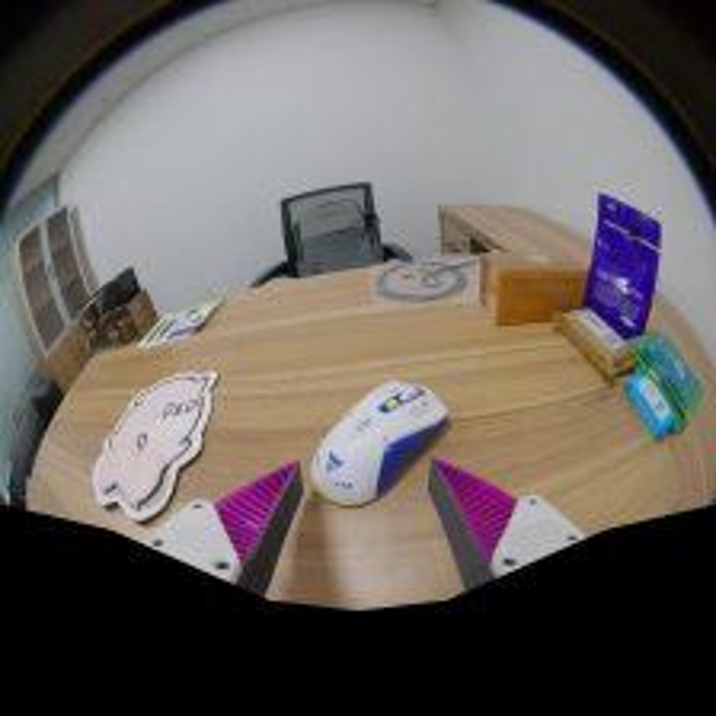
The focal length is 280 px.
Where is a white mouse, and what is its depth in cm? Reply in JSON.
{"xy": [375, 439], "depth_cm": 20.1}
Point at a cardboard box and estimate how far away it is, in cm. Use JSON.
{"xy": [516, 289], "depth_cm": 32.0}
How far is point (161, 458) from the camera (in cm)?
24.8
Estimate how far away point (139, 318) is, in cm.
55.6
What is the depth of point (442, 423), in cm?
25.1
